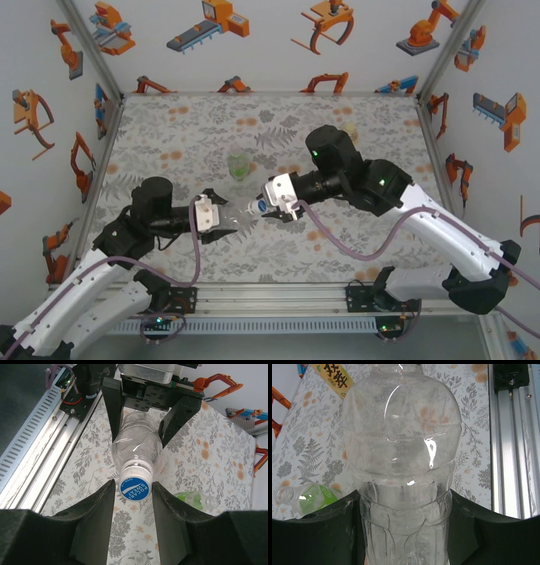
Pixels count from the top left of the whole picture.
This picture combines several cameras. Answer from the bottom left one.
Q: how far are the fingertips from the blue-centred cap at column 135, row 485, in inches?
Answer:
0.4 inches
